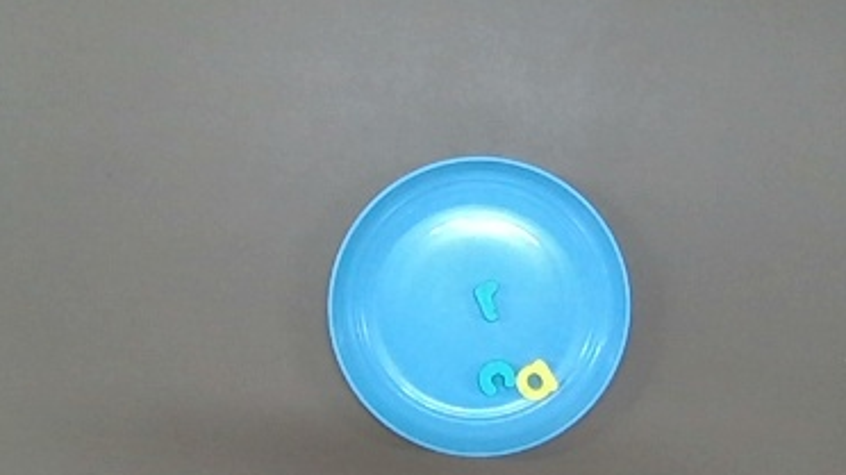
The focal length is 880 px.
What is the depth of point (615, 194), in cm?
59.0
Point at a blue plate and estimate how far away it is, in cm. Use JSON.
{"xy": [478, 280], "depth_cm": 59.5}
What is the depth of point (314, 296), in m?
0.60
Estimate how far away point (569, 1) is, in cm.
57.8
